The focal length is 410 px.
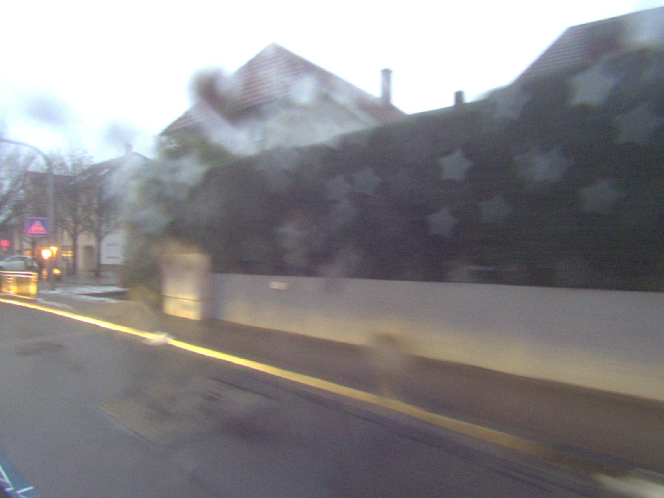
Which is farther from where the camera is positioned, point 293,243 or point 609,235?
point 293,243

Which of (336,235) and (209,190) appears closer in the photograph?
(336,235)

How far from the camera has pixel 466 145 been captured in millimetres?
4799

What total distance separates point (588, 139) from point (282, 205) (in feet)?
14.8

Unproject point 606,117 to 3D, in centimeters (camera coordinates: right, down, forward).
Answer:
(251, -117, 386)

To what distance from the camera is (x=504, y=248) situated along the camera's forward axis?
4669 mm

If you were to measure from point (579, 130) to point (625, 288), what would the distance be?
59.1 inches

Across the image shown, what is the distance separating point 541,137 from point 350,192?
2.59 m

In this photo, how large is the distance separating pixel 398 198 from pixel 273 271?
9.74 ft

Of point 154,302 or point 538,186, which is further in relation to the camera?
point 154,302

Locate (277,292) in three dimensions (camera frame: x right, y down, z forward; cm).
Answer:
(-98, 75, 734)

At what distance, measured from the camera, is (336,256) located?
6.41 meters

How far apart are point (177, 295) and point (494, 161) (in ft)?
23.5

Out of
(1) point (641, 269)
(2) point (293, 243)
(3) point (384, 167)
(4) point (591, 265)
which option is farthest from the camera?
(2) point (293, 243)

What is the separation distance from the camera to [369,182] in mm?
5765

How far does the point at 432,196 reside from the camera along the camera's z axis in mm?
5130

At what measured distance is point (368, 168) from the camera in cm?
575

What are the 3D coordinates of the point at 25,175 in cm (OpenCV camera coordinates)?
(-1614, -376, 2127)

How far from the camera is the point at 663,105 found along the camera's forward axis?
3.59 m

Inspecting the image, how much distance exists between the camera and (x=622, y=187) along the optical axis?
3.83 meters

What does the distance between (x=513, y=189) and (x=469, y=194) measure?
1.66 feet

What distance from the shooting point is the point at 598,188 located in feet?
13.0

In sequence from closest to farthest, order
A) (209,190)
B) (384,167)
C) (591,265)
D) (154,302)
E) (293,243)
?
1. (591,265)
2. (384,167)
3. (293,243)
4. (209,190)
5. (154,302)
